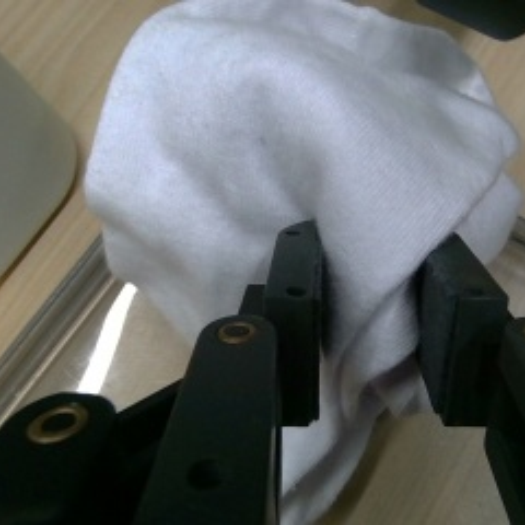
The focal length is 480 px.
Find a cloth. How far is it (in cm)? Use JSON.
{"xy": [298, 110], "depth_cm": 8.2}
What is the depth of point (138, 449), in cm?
6.2
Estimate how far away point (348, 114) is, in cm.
8.1
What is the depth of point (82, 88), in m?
0.175
